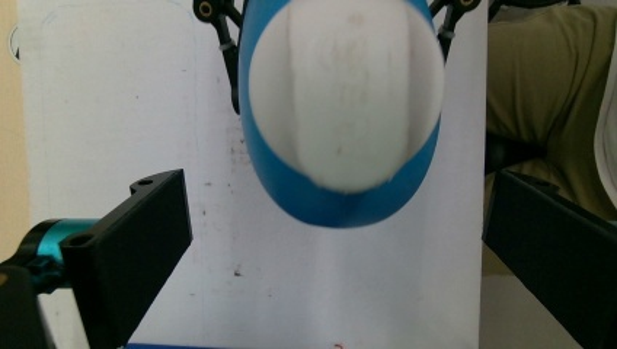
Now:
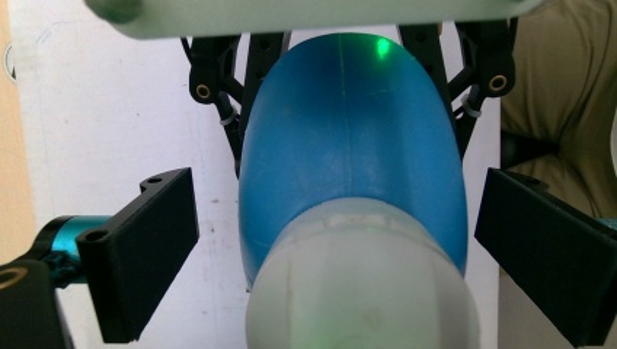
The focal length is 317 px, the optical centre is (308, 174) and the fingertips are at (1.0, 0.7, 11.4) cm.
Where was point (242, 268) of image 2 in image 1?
[231, 251]
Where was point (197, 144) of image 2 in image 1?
[193, 128]
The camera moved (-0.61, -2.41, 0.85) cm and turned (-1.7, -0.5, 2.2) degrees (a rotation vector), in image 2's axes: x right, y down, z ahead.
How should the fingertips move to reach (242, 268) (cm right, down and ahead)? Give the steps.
In image 1: (231, 251)
Lens distortion: small
Without the rotation = (231, 251) rotated by (1.7, 0.5, -2.2) degrees = (237, 244)
Disparity in y = 244 - 268 = -24 px
Pixels from centre = 244 - 174 = 70 px
Depth = (focal length × move down - pixels from centre × move ahead) / disparity = (317 × (-2.41) - 70 × 0.85) / (-24) = (-763.97 - 59.5) / (-24) = -823.47 / (-24) = 34.3 cm
Right of the camera = (x - centre x) × depth / focal length = (242 - 308) × 34.3 / 317 = -7.1 cm
Down from the camera = (y - centre y) × depth / focal length = (268 - 174) × 34.3 / 317 = 10.2 cm
Offset = (right, down, depth) - fingertips = (-7.1, 10.2, 34.3) - (1.0, 0.7, 11.4) = (-8.1, 9.5, 22.9) cm
Between the fingers? no
